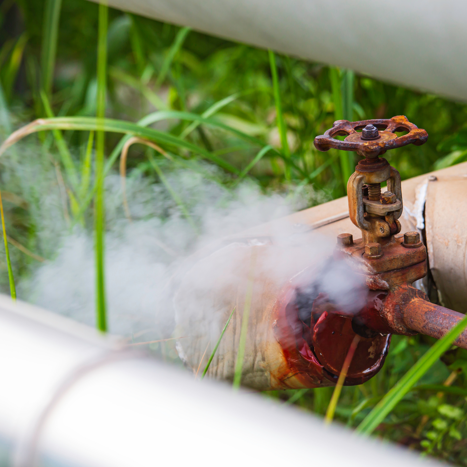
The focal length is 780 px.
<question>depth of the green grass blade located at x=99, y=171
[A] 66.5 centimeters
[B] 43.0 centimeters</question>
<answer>[A] 66.5 centimeters</answer>
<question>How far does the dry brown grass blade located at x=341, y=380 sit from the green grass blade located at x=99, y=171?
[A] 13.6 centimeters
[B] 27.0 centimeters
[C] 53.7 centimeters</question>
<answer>[B] 27.0 centimeters</answer>
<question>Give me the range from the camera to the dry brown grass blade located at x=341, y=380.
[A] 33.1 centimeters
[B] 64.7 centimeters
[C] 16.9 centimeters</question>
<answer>[B] 64.7 centimeters</answer>
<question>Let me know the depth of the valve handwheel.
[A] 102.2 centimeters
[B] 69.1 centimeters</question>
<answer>[B] 69.1 centimeters</answer>
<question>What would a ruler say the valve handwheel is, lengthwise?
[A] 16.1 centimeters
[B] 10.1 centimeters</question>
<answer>[B] 10.1 centimeters</answer>
